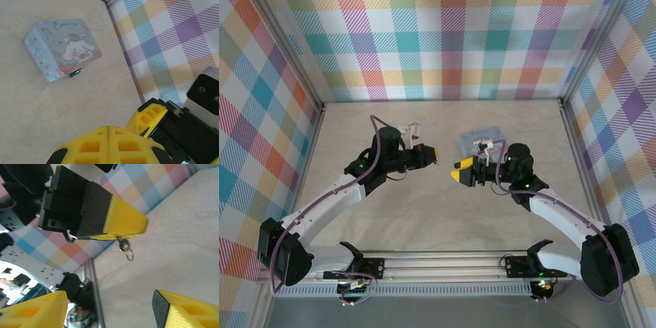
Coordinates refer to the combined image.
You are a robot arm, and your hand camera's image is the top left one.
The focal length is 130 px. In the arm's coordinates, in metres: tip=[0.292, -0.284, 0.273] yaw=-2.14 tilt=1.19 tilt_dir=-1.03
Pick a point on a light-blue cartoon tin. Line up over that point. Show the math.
Light-blue cartoon tin: at (63, 48)
Going straight down, the gripper lands at: (2, 149)
Error right in the picture ≈ 0.031 m
Error up in the picture ≈ 0.212 m
Picture right, in the arm's axes = (cos(yaw), sin(yaw)) = (cos(-2.14), sin(-2.14)) = (-0.539, -0.842)
Picture up, in the arm's axes = (-sin(yaw), cos(yaw)) = (0.842, -0.539)
Move = error right × picture right + error up × picture up = 0.031 × (-0.539, -0.842) + 0.212 × (0.842, -0.539) = (0.162, -0.140) m
New position = tip + move = (0.292, -0.284) + (0.162, -0.140) = (0.454, -0.424) m
Distance to move = √(0.162² + (-0.140)²) = 0.214 m
Lined up to begin with (within 0.02 m)? 0.214 ≥ 0.02, so no
